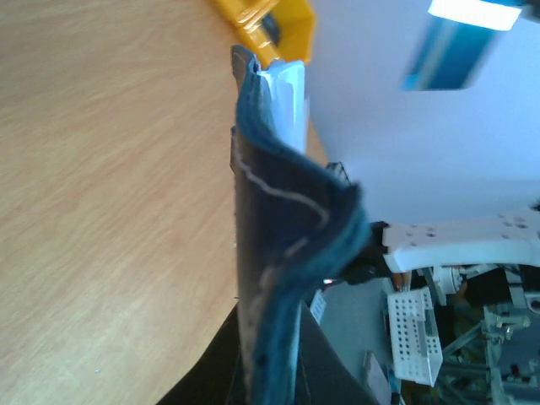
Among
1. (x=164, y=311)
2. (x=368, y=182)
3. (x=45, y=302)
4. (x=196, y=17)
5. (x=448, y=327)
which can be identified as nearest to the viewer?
(x=45, y=302)

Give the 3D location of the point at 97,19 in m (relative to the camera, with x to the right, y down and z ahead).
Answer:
(-0.174, -0.185, 0.335)

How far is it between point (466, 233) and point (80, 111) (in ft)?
1.57

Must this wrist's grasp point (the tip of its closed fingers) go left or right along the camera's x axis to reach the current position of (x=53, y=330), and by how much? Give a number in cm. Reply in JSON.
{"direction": "left", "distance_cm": 16.8}

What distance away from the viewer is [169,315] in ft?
1.13

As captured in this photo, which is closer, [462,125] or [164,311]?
[164,311]

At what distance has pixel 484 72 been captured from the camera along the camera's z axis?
0.60 meters

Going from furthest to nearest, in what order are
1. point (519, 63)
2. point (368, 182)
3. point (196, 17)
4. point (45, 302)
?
point (368, 182) > point (519, 63) > point (196, 17) > point (45, 302)

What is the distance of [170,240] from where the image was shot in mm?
363

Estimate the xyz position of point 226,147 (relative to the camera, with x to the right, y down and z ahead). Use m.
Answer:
(-0.058, -0.075, 0.469)

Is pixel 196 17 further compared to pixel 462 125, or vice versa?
pixel 462 125

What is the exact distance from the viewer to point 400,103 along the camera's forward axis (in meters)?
0.69

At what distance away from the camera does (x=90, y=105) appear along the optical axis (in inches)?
12.32

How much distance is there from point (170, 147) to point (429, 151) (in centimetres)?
58.1

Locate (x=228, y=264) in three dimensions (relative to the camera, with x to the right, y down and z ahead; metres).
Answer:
(-0.051, 0.084, 0.431)

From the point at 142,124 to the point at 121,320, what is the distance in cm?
20.1

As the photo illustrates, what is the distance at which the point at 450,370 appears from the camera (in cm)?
324.5

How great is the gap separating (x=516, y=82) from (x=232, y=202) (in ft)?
1.85

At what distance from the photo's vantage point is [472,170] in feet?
2.33

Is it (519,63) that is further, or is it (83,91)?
(519,63)

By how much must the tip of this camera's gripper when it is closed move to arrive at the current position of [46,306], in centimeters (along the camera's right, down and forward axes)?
(-17.3, 4.9, 16.0)

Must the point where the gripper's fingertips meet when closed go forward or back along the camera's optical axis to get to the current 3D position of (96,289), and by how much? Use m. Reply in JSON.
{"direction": "forward", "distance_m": 0.192}

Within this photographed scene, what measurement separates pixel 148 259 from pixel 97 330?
79 mm

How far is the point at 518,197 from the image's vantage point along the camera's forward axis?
70.7 centimetres

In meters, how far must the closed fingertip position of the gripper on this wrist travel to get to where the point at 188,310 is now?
0.30

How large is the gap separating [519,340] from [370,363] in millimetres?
3322

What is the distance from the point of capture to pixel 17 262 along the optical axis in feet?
0.80
